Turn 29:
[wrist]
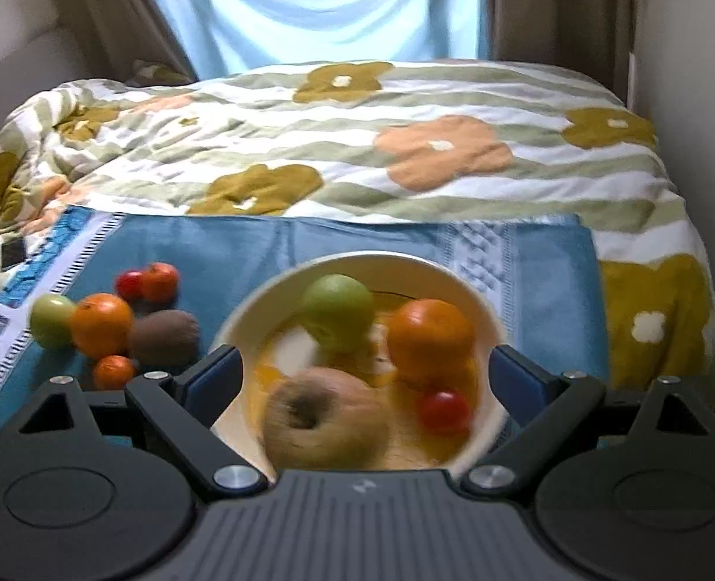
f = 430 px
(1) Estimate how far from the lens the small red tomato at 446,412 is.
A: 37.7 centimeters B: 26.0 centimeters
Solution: B: 26.0 centimeters
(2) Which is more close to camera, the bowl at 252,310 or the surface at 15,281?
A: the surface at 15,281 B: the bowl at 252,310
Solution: B: the bowl at 252,310
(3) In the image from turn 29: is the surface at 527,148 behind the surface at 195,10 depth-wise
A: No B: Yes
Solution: A: No
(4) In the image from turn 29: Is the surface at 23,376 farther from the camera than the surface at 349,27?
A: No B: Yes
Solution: A: No
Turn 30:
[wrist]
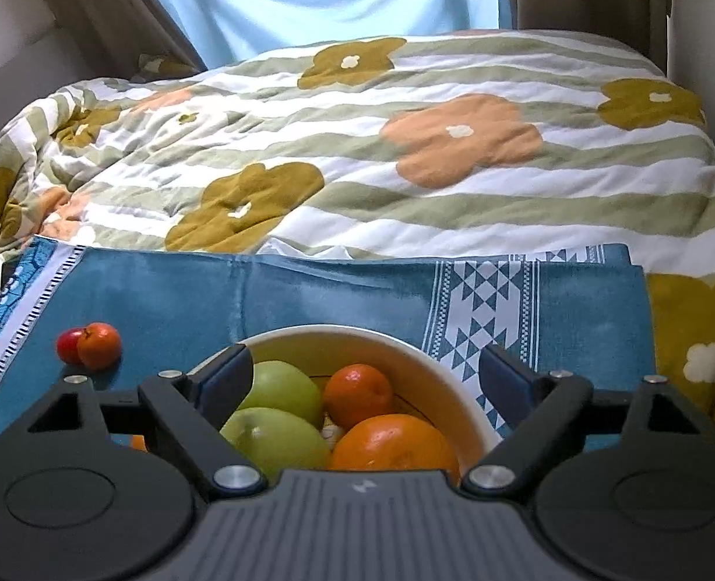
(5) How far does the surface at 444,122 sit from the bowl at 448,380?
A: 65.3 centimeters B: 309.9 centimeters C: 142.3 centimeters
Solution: A: 65.3 centimeters
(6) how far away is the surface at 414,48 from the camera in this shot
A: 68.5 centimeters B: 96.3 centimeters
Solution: B: 96.3 centimeters
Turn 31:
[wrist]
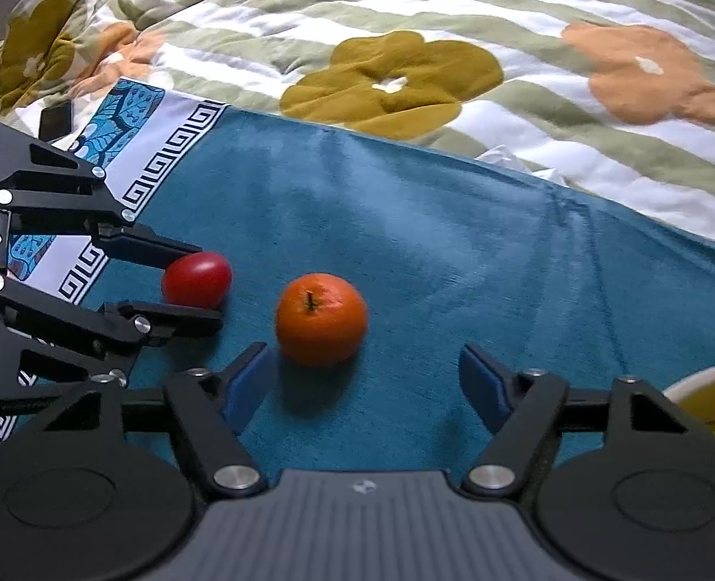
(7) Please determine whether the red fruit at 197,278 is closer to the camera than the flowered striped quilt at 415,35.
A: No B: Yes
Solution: B: Yes
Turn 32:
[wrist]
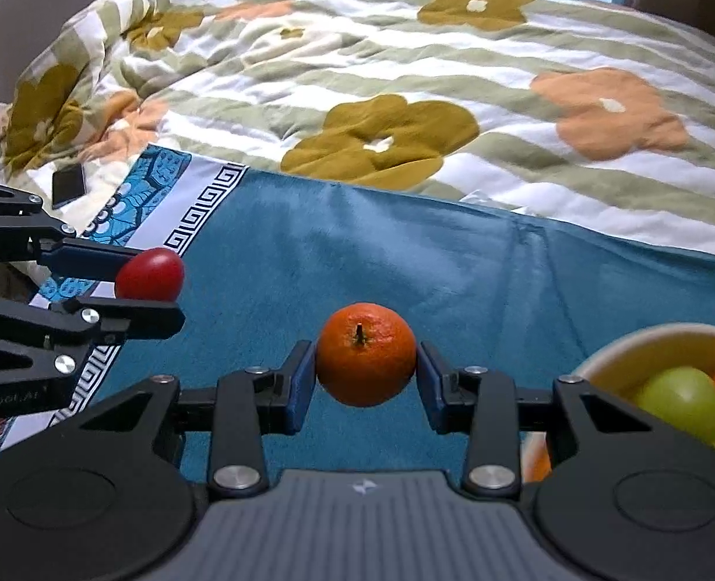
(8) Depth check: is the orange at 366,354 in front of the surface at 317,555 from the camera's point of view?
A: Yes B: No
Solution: B: No
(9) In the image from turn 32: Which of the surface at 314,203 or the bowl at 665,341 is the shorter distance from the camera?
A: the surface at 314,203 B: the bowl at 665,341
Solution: B: the bowl at 665,341
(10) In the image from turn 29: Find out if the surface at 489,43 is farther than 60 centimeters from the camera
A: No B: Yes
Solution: B: Yes
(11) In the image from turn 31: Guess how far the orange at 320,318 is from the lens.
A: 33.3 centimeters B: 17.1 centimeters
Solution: B: 17.1 centimeters
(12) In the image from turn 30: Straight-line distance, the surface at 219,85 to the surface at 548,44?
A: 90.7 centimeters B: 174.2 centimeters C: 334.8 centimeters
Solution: A: 90.7 centimeters
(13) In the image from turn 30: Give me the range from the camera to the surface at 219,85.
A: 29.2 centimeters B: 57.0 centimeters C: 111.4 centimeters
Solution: C: 111.4 centimeters
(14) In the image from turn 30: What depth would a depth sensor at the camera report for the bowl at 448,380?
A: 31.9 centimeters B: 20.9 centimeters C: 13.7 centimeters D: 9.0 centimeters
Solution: B: 20.9 centimeters
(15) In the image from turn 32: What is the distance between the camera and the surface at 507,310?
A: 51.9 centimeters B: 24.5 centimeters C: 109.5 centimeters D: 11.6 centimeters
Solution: B: 24.5 centimeters
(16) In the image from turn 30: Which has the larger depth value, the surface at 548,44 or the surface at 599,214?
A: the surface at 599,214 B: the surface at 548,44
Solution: B: the surface at 548,44
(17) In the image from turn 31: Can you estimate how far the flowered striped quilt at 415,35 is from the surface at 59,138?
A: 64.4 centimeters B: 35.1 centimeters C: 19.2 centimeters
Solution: A: 64.4 centimeters
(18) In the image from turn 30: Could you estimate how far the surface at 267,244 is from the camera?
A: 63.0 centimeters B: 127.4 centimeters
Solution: A: 63.0 centimeters
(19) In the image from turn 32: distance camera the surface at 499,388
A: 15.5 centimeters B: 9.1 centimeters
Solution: B: 9.1 centimeters
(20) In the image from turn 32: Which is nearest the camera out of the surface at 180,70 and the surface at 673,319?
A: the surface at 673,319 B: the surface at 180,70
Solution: A: the surface at 673,319
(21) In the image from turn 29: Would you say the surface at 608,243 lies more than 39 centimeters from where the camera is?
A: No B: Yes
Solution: B: Yes
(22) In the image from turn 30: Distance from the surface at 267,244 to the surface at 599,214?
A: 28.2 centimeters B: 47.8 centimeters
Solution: B: 47.8 centimeters
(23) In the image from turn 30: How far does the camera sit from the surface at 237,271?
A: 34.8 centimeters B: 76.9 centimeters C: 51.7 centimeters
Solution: A: 34.8 centimeters
